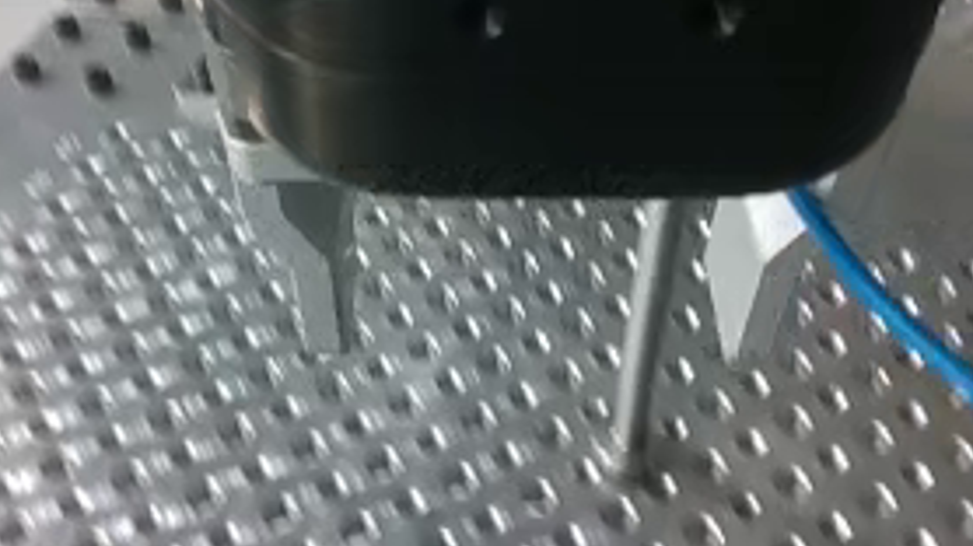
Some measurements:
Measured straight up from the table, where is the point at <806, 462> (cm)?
0.0 cm
